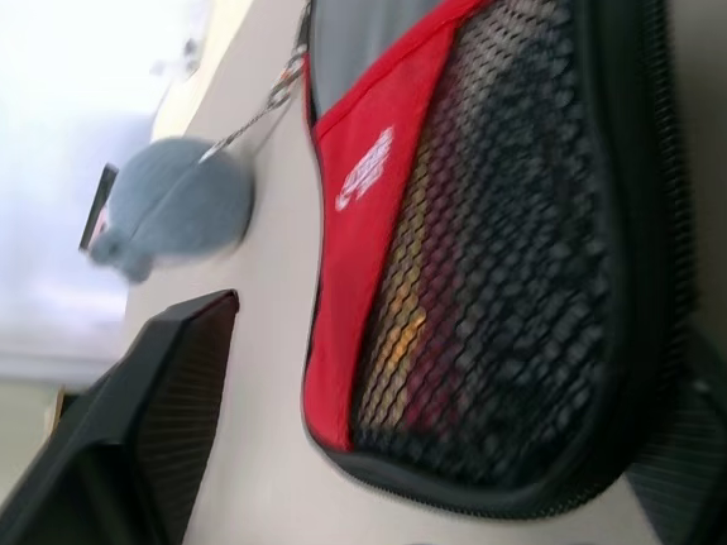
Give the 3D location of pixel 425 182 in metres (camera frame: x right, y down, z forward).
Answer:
(0.016, -0.023, 0.128)

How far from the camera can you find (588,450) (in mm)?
75

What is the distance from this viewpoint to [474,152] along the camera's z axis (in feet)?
0.371

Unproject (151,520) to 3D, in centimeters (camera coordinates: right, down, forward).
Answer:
(-2.8, 3.3, 6.6)

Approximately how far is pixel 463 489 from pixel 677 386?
37 millimetres

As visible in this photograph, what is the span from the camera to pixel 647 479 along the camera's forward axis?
0.248 feet

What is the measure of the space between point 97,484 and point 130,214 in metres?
0.258

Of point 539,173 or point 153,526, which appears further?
point 539,173

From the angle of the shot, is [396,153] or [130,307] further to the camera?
[130,307]

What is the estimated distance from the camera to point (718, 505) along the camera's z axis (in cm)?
6.7

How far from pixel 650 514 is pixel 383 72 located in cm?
13.6

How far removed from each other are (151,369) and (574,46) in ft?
0.284

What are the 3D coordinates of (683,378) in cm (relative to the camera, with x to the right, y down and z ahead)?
(4.4, 1.5, 7.1)

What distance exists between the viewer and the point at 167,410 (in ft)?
0.224

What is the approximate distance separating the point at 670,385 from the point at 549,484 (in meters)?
0.023

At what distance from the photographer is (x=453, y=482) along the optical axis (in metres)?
0.088

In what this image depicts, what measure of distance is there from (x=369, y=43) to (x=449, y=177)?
3.55 inches

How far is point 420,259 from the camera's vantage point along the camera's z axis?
0.121m

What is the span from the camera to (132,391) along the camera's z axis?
65 mm

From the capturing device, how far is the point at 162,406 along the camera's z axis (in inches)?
2.62

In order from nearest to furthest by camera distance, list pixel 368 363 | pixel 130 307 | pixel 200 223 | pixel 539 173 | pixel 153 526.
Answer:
pixel 153 526 → pixel 539 173 → pixel 368 363 → pixel 200 223 → pixel 130 307

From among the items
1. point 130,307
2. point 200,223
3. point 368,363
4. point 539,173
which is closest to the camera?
point 539,173

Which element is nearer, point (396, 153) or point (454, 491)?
point (454, 491)
